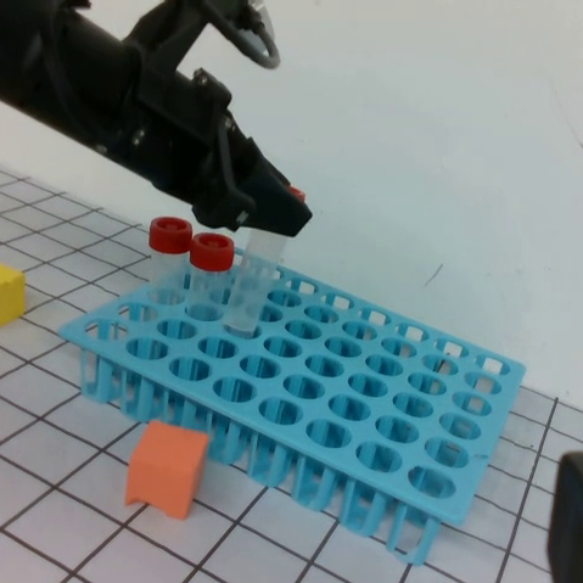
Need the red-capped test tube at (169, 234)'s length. approximately 5.9 cm
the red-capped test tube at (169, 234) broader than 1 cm yes
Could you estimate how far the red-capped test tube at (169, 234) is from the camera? approximately 49.2 cm
